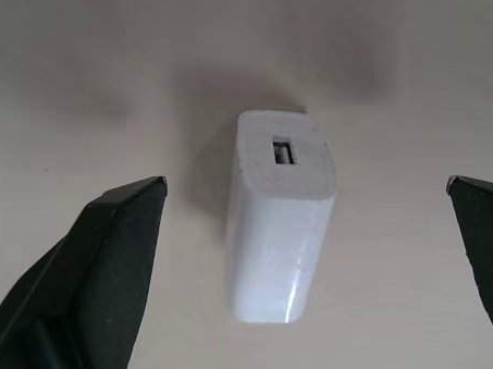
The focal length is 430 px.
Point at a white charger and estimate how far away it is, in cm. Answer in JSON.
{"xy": [283, 173], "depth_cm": 10.4}
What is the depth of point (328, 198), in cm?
10.1
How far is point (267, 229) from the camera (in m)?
0.10
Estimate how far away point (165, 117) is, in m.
0.12
